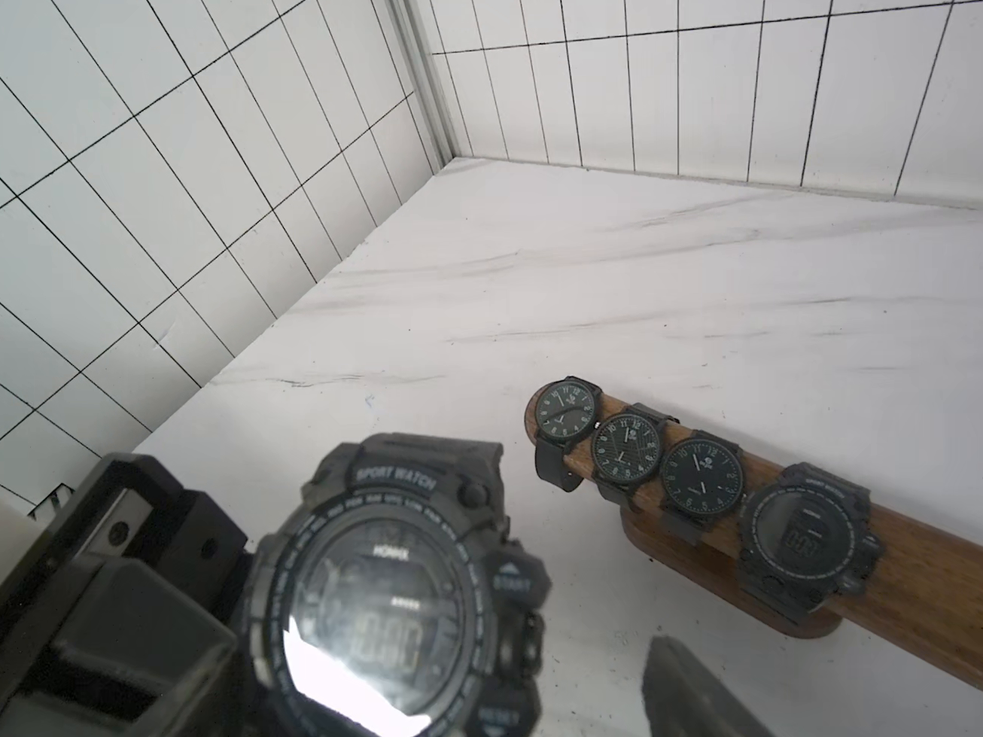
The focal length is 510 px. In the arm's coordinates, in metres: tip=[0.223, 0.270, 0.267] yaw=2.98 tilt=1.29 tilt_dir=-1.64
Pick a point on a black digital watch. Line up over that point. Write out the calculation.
Black digital watch: pixel (388, 620)
Where the gripper would land: (443, 670)
Offset right in the picture ≈ -0.002 m
Offset up in the picture ≈ 0.000 m
Picture right, in the arm's axes = (cos(yaw), sin(yaw)) = (cos(2.98), sin(2.98)) = (-0.987, 0.161)
Picture up, in the arm's axes = (-sin(yaw), cos(yaw)) = (-0.161, -0.987)
Move = offset right * picture right + offset up * picture up = -0.002 * (-0.987, 0.161) + 0.000 * (-0.161, -0.987) = (0.002, 0.000) m
Goal = tip + move = (0.223, 0.270) + (0.002, 0.000) = (0.225, 0.270) m
Length of the move = sqrt(0.002^2 + 0.000^2) = 0.002 m
Lined up already (within 0.02 m)? 0.002 < 0.02, so yes
